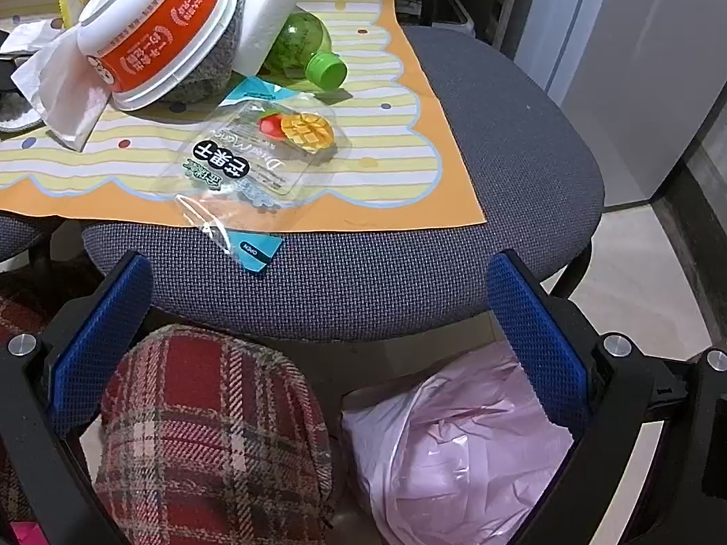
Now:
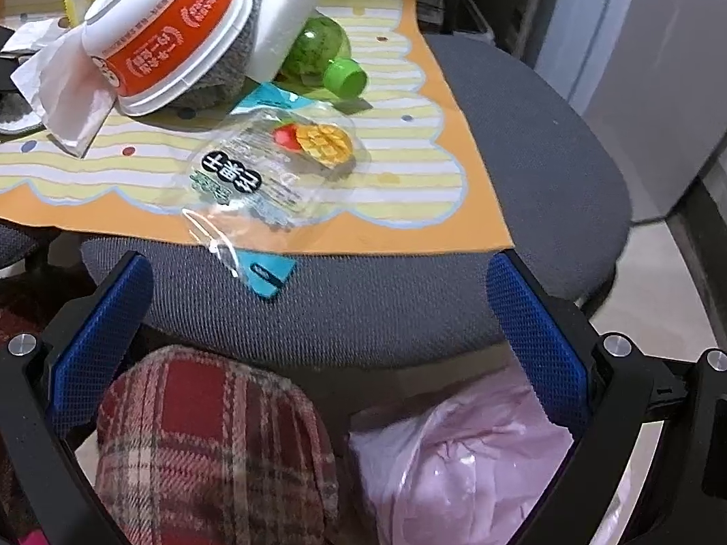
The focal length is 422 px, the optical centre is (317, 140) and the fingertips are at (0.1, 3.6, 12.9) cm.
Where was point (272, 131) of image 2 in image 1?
[258, 121]
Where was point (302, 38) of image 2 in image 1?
[285, 33]
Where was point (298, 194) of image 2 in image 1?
[283, 178]
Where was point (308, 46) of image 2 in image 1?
[291, 41]
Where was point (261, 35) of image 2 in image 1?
[246, 32]
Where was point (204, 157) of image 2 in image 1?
[195, 146]
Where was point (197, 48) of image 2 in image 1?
[186, 46]
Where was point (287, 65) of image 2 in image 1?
[271, 59]
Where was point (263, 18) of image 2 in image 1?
[247, 15]
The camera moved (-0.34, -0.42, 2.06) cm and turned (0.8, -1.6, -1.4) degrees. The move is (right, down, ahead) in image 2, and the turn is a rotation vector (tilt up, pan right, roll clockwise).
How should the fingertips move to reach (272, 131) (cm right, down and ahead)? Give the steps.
Same point in image 1: (258, 121)
Lens distortion: small
Without the rotation = (258, 121) rotated by (-0.8, 1.6, 1.4) degrees = (270, 126)
Disparity in y = 126 − 131 = -5 px, too small to triangulate
Depth by eye ≈ 28.8 cm
Right of the camera = (x − centre x) × depth / focal length = (272 − 317) × 28.8 / 422 = -3.1 cm
Down from the camera = (y − centre y) × depth / focal length = (131 − 140) × 28.8 / 422 = -0.6 cm
Offset = (right, down, depth) − fingertips = (-3.1, -0.6, 28.8) − (0.1, 3.6, 12.9) = (-3.2, -4.2, 15.9) cm
If I closed now, would that point be between the fingertips? no
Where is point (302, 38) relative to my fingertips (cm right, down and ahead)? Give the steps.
Same point in image 1: (285, 33)
Lens distortion: small
Without the rotation = (285, 33) rotated by (-0.8, 1.6, 1.4) degrees = (299, 39)
Disparity in x = 299 − 302 = -3 px, too small to triangulate
Depth by eye ≈ 35.0 cm
Right of the camera ≈ -1.3 cm
Down from the camera ≈ -8.6 cm
Offset = (right, down, depth) − fingertips = (-1.3, -8.6, 35.0) − (0.1, 3.6, 12.9) = (-1.4, -12.2, 22.1) cm
If I closed now, would that point be between the fingertips? no
